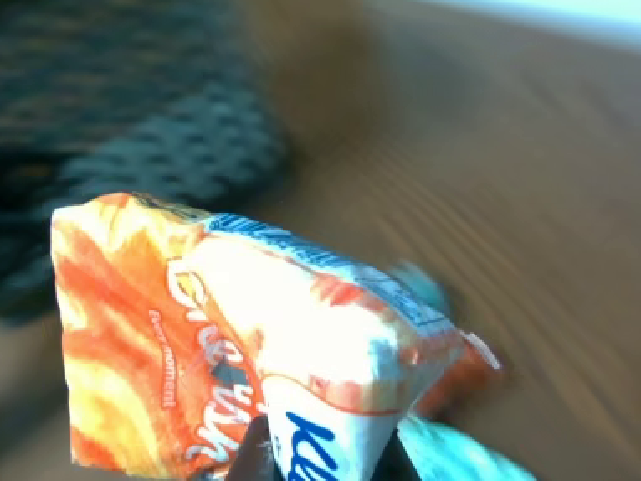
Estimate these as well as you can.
Give an estimate of the distance between the surface at (151,143) and the surface at (464,436). (Unit: metres)
0.32

Give an estimate of the distance between the surface at (546,14) and the surface at (199,191). (Unit: metres)
0.44

Give an estimate of the distance between the surface at (598,331) and the surface at (211,116). (Unit: metres)
0.32

